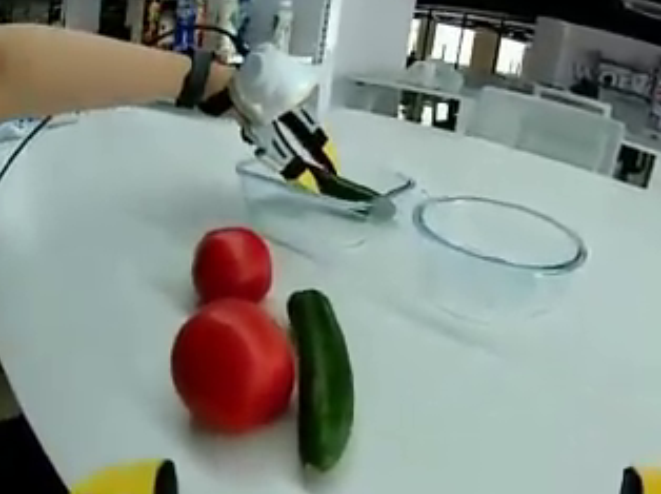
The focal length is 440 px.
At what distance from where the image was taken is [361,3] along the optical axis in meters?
2.863

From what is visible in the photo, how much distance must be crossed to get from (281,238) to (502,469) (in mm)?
341

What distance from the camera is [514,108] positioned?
1151 millimetres

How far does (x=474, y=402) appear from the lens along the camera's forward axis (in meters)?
0.278

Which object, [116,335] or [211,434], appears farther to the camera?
[116,335]

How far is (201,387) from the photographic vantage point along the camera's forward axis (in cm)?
22.8

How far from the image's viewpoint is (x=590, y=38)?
554.7cm

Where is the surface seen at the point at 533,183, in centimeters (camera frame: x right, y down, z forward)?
(39.5, -12.7, 80.1)

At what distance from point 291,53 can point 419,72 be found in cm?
159.4

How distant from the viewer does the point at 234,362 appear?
0.229m

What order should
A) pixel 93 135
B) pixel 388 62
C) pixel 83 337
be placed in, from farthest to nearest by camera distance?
pixel 388 62
pixel 93 135
pixel 83 337

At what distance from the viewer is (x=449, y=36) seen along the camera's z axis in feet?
20.871

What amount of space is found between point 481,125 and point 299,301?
1.085 m

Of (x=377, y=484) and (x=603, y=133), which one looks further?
(x=603, y=133)

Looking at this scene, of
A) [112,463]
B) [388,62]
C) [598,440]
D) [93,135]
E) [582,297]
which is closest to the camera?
[112,463]

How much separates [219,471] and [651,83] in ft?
25.297

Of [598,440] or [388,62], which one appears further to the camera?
[388,62]

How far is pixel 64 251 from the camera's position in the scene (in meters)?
0.435

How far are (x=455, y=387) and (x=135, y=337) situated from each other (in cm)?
24.4

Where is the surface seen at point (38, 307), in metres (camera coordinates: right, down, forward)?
(-0.268, 0.052, 0.337)

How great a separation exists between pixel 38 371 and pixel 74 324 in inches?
2.41

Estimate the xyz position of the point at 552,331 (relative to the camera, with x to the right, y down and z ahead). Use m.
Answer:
(0.197, 0.076, 0.356)

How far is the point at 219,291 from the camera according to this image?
0.343m
